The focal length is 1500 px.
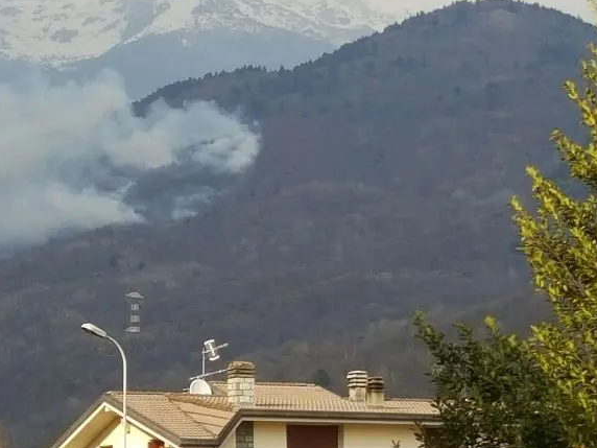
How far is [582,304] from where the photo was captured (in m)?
21.4

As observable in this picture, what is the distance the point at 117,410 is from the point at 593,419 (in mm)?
29027

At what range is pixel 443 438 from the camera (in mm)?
23516

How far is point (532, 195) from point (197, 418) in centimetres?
2643

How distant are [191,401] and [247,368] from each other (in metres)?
5.15

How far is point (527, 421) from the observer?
22237 millimetres

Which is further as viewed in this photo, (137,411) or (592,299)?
(137,411)

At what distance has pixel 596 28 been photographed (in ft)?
78.5

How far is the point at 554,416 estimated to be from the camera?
71.5ft

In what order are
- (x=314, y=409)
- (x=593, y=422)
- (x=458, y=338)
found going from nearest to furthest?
1. (x=593, y=422)
2. (x=458, y=338)
3. (x=314, y=409)

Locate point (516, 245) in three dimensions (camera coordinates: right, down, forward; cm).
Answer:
(350, 35, 2417)

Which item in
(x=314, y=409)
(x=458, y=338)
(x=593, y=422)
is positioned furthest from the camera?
(x=314, y=409)

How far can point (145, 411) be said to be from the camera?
4701 centimetres

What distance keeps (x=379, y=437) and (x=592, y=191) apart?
24.7 meters

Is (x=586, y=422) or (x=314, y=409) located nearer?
(x=586, y=422)

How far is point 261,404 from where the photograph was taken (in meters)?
47.2

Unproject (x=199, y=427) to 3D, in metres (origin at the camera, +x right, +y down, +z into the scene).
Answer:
(-3.00, 6.19, 45.80)

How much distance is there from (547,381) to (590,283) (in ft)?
5.28

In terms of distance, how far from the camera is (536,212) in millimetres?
23132

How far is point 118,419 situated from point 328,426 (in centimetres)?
824

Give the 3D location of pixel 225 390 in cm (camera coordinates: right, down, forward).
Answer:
(-285, 651, 5908)

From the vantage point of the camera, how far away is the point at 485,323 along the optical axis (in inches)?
940

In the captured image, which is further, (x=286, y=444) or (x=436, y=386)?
(x=286, y=444)
